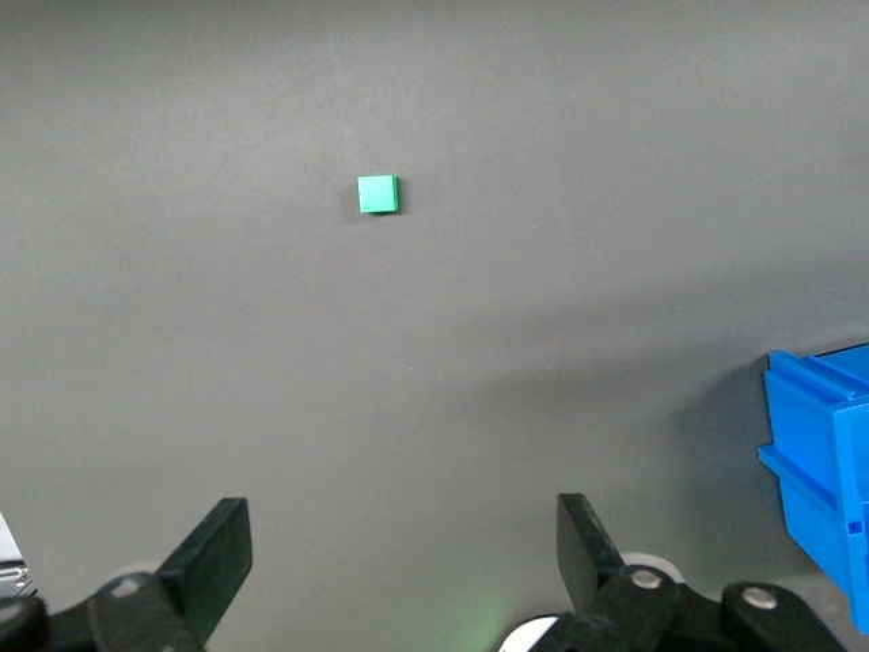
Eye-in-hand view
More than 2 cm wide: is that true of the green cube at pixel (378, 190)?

yes

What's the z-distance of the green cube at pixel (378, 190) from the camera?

around 54.9 cm

